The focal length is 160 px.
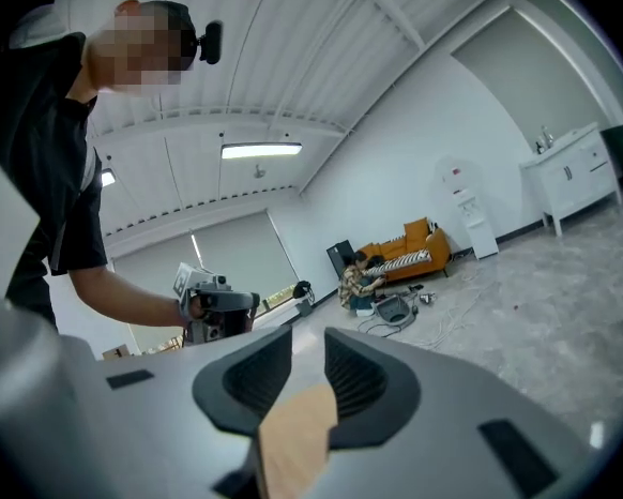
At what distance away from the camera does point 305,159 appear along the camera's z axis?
10.291ft

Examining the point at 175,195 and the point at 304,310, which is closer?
the point at 175,195

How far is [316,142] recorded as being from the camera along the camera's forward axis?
2.769 meters

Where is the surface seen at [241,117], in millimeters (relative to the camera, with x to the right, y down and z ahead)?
(-831, -1599, 1524)

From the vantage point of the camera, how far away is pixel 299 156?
9.756 feet

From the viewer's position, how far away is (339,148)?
114.31 inches

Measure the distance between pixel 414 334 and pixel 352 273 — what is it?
1.034 m

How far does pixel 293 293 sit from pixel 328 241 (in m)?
1.559

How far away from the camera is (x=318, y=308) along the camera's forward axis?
338.5cm

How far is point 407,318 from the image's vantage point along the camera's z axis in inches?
53.54

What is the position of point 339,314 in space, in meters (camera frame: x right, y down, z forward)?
(0.465, 1.056, 2.499)

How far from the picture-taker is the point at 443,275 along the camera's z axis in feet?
5.840

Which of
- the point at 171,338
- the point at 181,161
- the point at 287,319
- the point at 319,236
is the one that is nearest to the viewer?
the point at 181,161

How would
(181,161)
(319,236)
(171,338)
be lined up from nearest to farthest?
(181,161) < (171,338) < (319,236)

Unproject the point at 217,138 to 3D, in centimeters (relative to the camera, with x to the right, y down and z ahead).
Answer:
(-122.9, -147.8, 170.4)

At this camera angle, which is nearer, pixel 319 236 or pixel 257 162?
pixel 257 162

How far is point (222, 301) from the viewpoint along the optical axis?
224 mm

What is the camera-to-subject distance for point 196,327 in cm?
22.5

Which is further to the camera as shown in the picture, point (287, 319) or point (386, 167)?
point (287, 319)

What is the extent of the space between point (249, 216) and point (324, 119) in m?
2.537

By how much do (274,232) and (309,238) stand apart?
2.892ft

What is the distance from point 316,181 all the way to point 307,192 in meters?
0.427

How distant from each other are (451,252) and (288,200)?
3.623 meters
